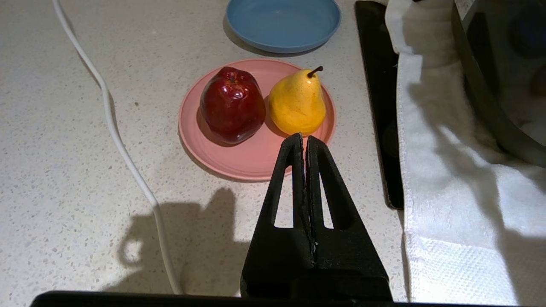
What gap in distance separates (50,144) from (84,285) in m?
0.21

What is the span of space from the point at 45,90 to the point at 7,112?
58mm

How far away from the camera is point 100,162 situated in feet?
1.15

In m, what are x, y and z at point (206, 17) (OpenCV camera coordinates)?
(-0.131, -0.274, 0.539)

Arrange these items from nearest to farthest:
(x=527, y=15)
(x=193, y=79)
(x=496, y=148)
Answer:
(x=527, y=15)
(x=496, y=148)
(x=193, y=79)

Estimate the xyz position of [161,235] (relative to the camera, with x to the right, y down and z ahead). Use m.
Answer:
(-0.121, 0.084, 0.297)

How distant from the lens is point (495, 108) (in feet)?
1.04

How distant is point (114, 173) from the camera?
342mm

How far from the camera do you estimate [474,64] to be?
1.129 ft

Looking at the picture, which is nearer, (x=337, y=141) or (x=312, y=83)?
(x=312, y=83)

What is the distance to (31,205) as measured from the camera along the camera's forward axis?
1.045 feet

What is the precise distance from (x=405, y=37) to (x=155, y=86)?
43.6 centimetres

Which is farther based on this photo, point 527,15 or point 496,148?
point 496,148

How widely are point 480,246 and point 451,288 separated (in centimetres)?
5.9

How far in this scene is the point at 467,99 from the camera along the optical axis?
396 mm

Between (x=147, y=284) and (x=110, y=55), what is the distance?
1.299ft

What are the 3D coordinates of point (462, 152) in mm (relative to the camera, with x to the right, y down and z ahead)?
(242, -6, 352)

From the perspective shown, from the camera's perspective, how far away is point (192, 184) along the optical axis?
0.34 m

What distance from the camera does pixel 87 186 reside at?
0.33 m

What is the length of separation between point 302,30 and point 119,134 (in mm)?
359

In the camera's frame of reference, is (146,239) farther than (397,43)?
No

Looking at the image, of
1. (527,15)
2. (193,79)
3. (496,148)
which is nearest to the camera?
(527,15)

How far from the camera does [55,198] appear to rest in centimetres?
32.3
